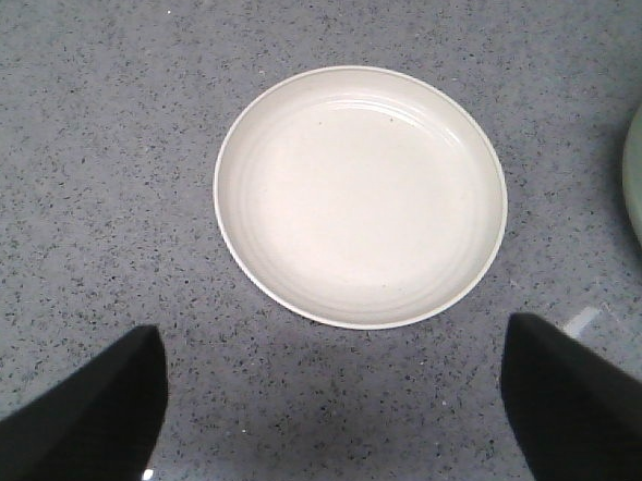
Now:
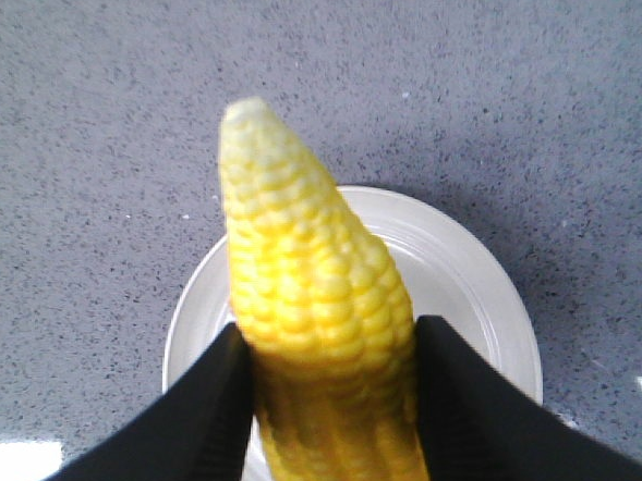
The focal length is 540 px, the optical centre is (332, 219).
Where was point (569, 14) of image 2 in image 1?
[529, 14]
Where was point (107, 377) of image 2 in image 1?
[143, 185]
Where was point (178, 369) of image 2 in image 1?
[225, 170]
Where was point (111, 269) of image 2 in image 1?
[161, 107]
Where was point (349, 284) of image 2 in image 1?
out of view
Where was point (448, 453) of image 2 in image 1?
on the gripper
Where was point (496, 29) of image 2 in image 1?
[482, 12]
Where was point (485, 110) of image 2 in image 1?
[472, 56]
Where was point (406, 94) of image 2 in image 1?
[417, 35]
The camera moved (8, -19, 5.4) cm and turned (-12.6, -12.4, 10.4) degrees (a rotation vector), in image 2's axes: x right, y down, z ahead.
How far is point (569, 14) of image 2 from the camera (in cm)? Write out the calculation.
In image 1: (529, 14)
Lens distortion: small
Corrected for the turn = (529, 14) rotated by (12.6, 12.4, -10.4) degrees = (649, -227)
Disparity in y = -227 − 14 = -241 px
Pixels from centre = -227 − 219 = -446 px
Depth = (focal length × move down − pixels from centre × move ahead) ÷ disparity = (540 × (-19) − (-446) × 5.4) ÷ (-241) = (-10260 − (-2408.4)) ÷ (-241) = -7851.6 ÷ (-241) = 32.6 cm
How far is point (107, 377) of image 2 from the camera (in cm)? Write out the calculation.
In image 1: (143, 185)
Lens distortion: small
Corrected for the turn = (143, 185) rotated by (12.6, 12.4, -10.4) degrees = (249, 92)
Disparity in y = 92 − 377 = -285 px
Pixels from centre = 92 − 219 = -127 px
Depth = (focal length × move down − pixels from centre × move ahead) ÷ disparity = (540 × (-19) − (-127) × 5.4) ÷ (-285) = (-10260 − (-685.8)) ÷ (-285) = -9574.2 ÷ (-285) = 33.6 cm
